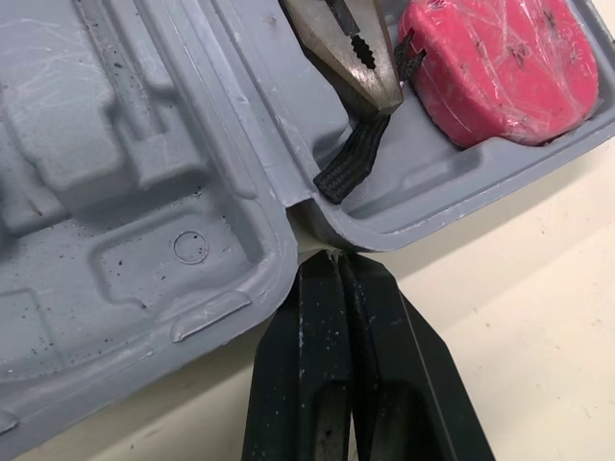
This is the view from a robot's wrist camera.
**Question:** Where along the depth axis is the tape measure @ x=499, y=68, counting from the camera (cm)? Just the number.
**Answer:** 10.3

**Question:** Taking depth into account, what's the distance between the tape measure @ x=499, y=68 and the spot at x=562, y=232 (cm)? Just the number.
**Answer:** 6.6

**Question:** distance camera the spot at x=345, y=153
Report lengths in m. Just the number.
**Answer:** 0.088

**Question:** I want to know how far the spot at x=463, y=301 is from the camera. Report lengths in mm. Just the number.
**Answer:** 113

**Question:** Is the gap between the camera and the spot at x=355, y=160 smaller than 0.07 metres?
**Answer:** Nope.

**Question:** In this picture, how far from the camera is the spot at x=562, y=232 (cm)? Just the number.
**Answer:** 13.2

